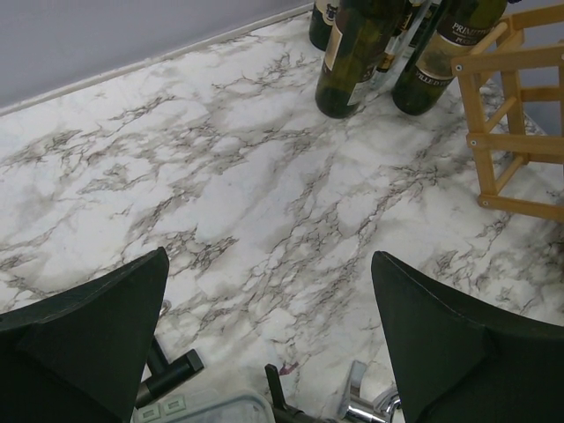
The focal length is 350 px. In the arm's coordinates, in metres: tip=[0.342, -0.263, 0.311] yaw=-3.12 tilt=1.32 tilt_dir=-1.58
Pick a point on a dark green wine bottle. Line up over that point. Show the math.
Dark green wine bottle: pixel (469, 19)
Going straight down, the gripper lands at: (248, 336)
Error right in the image ≈ 0.245 m
Error up in the image ≈ 0.347 m
Image right, in the arm's axes = (cos(yaw), sin(yaw)) = (cos(-3.12), sin(-3.12)) = (-1.000, -0.022)
Image up, in the arm's axes = (-sin(yaw), cos(yaw)) = (0.022, -1.000)
Move = error right × image right + error up × image up = 0.245 × (-1.000, -0.022) + 0.347 × (0.022, -1.000) = (-0.237, -0.352) m
Target = tip + move = (0.342, -0.263) + (-0.237, -0.352) = (0.105, -0.615) m
Distance to move = √((-0.237)² + (-0.352)²) = 0.424 m
Lined up to begin with (within 0.02 m)? 0.424 ≥ 0.02, so no
